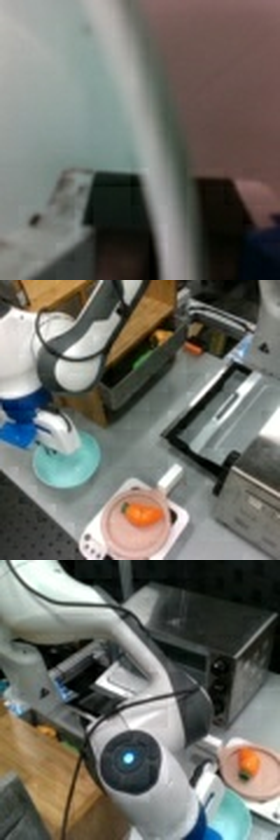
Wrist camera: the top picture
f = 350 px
From the spot at pixel (201, 136), how far is the spot at pixel (201, 61)?
A. 2.7 centimetres
B. 1.5 centimetres
Answer: A
From the spot at pixel (269, 19), how far is the spot at pixel (220, 40)? Answer in centimetres.
Answer: 1.8 centimetres.
From the spot at pixel (208, 110), how far is the spot at pixel (213, 89)? Answer in centimetres.
Answer: 0.8 centimetres.
Does the gap between the lens and the spot at pixel (208, 110) exceed 23 centimetres?
A. No
B. Yes
Answer: A
Is the spot at pixel (269, 19) at less than 6 centimetres from the camera?
A. Yes
B. No
Answer: B
What's the range from the camera to the spot at pixel (213, 89)?
A. 8.7 centimetres
B. 28.2 centimetres
C. 12.9 centimetres
D. 19.0 centimetres
Answer: C
Work out how far the spot at pixel (201, 136) is from the camera's viewpoint.
A. 13.2 centimetres
B. 53.4 centimetres
C. 26.6 centimetres
Answer: A
please estimate depth for the spot at pixel (201, 61)
A. 3.8 centimetres
B. 12.8 centimetres
C. 8.5 centimetres
D. 5.7 centimetres
Answer: B
